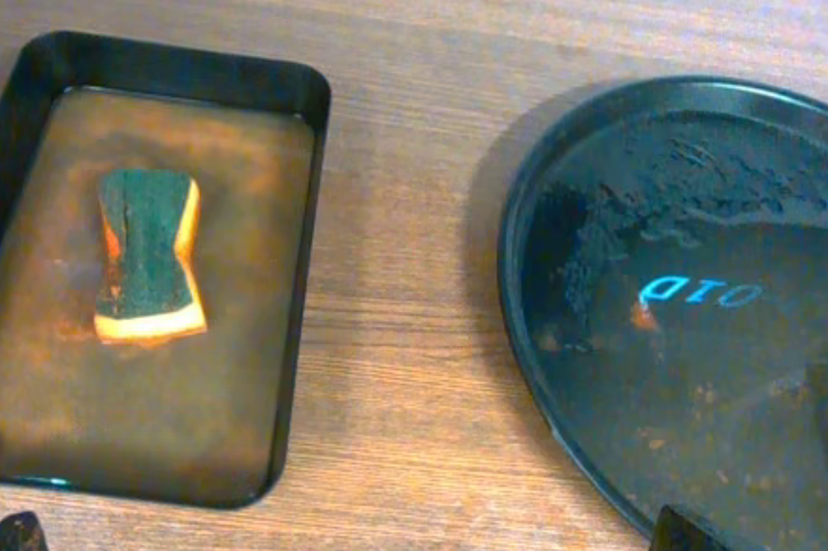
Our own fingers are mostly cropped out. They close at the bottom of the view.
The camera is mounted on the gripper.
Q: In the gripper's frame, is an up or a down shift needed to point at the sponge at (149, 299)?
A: It's down.
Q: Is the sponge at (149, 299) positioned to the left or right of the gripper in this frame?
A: For the sponge at (149, 299), it's left.
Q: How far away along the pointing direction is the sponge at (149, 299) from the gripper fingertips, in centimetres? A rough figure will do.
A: About 21 centimetres along the axis.
